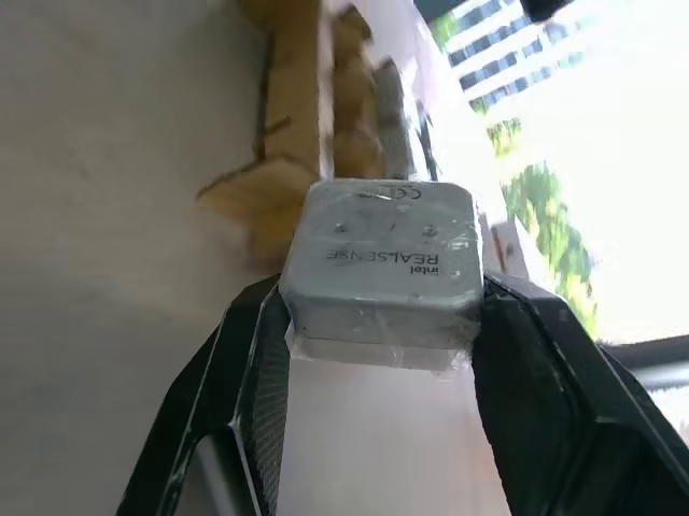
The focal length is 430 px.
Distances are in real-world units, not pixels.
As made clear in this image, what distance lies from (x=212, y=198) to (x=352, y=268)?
0.332 feet

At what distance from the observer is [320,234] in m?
0.10

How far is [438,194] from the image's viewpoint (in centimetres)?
10.2

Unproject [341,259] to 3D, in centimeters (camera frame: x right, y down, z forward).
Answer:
(0.1, 0.1, 9.1)

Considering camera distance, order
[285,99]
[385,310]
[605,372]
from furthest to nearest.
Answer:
[285,99] > [385,310] > [605,372]

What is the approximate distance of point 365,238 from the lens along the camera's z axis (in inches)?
3.71

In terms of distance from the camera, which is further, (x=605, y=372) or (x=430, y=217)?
(x=430, y=217)

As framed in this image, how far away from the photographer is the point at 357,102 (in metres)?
0.26

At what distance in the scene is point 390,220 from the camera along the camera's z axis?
0.319 ft

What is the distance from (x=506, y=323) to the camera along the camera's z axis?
2.83 inches

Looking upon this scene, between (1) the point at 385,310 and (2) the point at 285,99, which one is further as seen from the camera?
(2) the point at 285,99

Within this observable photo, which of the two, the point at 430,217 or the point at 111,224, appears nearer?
the point at 430,217

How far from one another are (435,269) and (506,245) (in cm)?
50.1

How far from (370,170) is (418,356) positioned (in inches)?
6.55

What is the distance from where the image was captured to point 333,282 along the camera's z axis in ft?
0.29

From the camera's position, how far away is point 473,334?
85 mm

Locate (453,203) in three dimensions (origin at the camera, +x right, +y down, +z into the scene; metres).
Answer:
(0.027, -0.013, 0.099)

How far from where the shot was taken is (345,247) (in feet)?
0.30

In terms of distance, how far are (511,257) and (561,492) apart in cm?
51.3

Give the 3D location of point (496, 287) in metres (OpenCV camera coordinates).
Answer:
(0.031, 0.006, 0.084)

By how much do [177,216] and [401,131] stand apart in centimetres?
16.6

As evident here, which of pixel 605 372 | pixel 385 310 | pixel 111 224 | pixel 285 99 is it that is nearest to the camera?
pixel 605 372

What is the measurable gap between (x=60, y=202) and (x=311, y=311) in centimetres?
8.6
